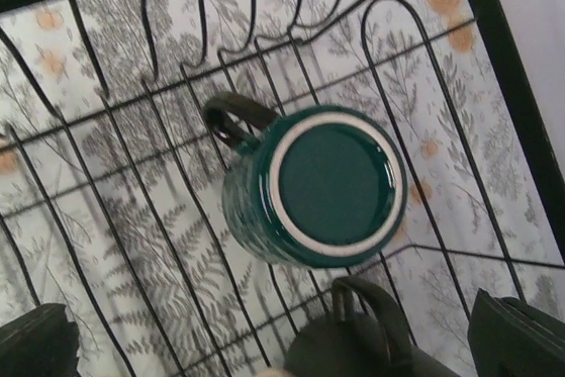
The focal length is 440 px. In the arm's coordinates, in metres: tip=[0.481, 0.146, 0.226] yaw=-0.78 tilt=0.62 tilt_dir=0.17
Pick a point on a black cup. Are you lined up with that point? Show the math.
Black cup: pixel (375, 365)
Spot straight below the gripper: (173, 240)
Gap right in the image ≈ 0.093 m
Gap up in the image ≈ -0.061 m
Image right, in the arm's axes = (cos(yaw), sin(yaw)) = (cos(-0.78), sin(-0.78)) = (0.711, -0.703)
Image up, in the arm's axes = (-sin(yaw), cos(yaw)) = (0.703, 0.711)
Move = gap right × image right + gap up × image up = 0.093 × (0.711, -0.703) + (-0.061) × (0.703, 0.711) = (0.023, -0.109) m
Goal = tip + move = (0.481, 0.146) + (0.023, -0.109) = (0.504, 0.037) m
Length of the move = √(0.023² + (-0.109)²) = 0.111 m
Lined up (within 0.02 m)? 0.111 ≥ 0.02, so no
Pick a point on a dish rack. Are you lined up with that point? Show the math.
Dish rack: pixel (504, 66)
Spot straight below the gripper: (173, 240)
Gap right in the image ≈ 0.135 m
Gap up in the image ≈ 0.086 m
Image right, in the arm's axes = (cos(yaw), sin(yaw)) = (cos(-0.78), sin(-0.78)) = (0.711, -0.703)
Image up, in the arm's axes = (-sin(yaw), cos(yaw)) = (0.703, 0.711)
Move = gap right × image right + gap up × image up = 0.135 × (0.711, -0.703) + 0.086 × (0.703, 0.711) = (0.156, -0.034) m
Goal = tip + move = (0.481, 0.146) + (0.156, -0.034) = (0.637, 0.112) m
Length of the move = √(0.156² + (-0.034)²) = 0.160 m
Lined up (within 0.02 m)? 0.160 ≥ 0.02, so no
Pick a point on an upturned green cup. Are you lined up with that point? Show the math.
Upturned green cup: pixel (318, 187)
Spot straight below the gripper: (173, 240)
Gap right in the image ≈ 0.058 m
Gap up in the image ≈ 0.031 m
Image right, in the arm's axes = (cos(yaw), sin(yaw)) = (cos(-0.78), sin(-0.78)) = (0.711, -0.703)
Image up, in the arm's axes = (-sin(yaw), cos(yaw)) = (0.703, 0.711)
Move = gap right × image right + gap up × image up = 0.058 × (0.711, -0.703) + 0.031 × (0.703, 0.711) = (0.063, -0.019) m
Goal = tip + move = (0.481, 0.146) + (0.063, -0.019) = (0.544, 0.127) m
Length of the move = √(0.063² + (-0.019)²) = 0.066 m
Lined up (within 0.02 m)? 0.066 ≥ 0.02, so no
